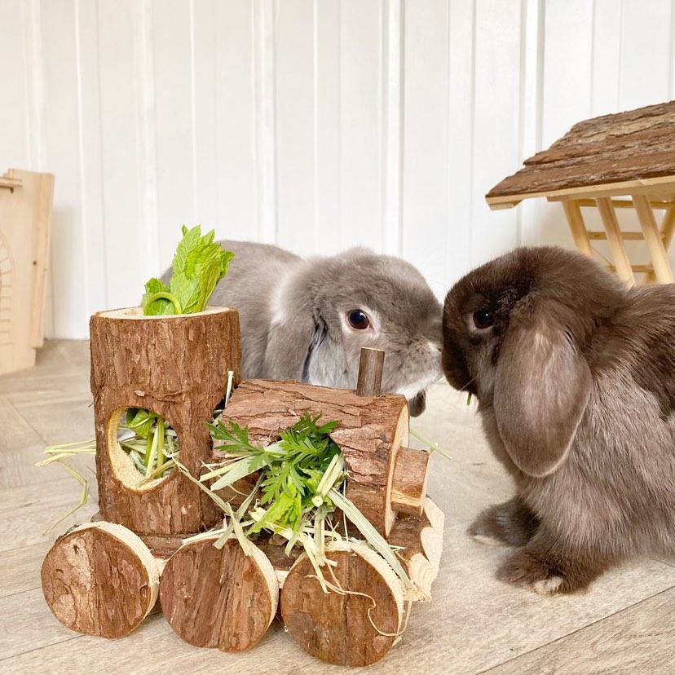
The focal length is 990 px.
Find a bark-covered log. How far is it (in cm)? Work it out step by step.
Pixel: (163, 389)
Edge pixels: (148, 532), (168, 315)
Apparent size = √((168 − 148)² + (532 − 315)²) = 218 px
Real size ≈ 10.4 cm
Distance = focal length × real size / apparent size = 990 × 10.4 / 218 = 47.2 cm
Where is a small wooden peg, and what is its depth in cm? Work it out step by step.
Pixel: (370, 372)
Edge pixels: (368, 395), (372, 349)
Apparent size = √((372 − 368)² + (395 − 349)²) = 46 px
Real size ≈ 2.2 cm
Distance = focal length × real size / apparent size = 990 × 2.2 / 46 = 47.3 cm
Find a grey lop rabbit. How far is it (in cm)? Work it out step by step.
Pixel: (333, 316)
Edge pixels: (164, 277), (440, 343)
Apparent size = √((440 − 164)² + (343 − 277)²) = 284 px
Real size ≈ 17.5 cm
Distance = focal length × real size / apparent size = 990 × 17.5 / 284 = 61.0 cm
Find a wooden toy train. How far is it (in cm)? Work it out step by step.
Pixel: (178, 509)
Edge pixels: (97, 441), (430, 588)
Apparent size = √((430 − 97)² + (588 − 441)²) = 364 px
Real size ≈ 16.8 cm
Distance = focal length × real size / apparent size = 990 × 16.8 / 364 = 45.7 cm
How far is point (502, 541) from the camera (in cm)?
55.9
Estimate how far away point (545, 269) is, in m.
0.52
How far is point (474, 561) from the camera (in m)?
0.54
